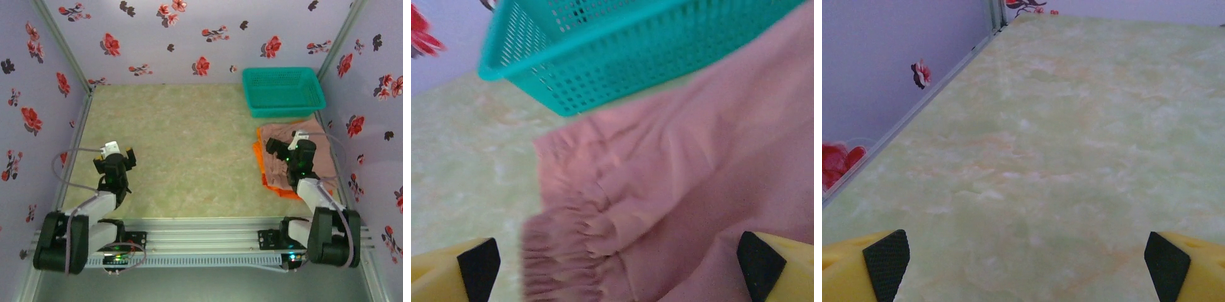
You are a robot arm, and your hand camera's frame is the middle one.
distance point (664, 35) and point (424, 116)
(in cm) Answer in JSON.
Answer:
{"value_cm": 45.3}
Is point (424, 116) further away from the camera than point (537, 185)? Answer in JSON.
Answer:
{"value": true}
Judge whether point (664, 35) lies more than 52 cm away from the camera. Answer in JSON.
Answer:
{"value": false}
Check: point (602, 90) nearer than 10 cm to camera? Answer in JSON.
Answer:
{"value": false}
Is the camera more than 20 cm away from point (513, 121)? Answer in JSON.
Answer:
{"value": true}
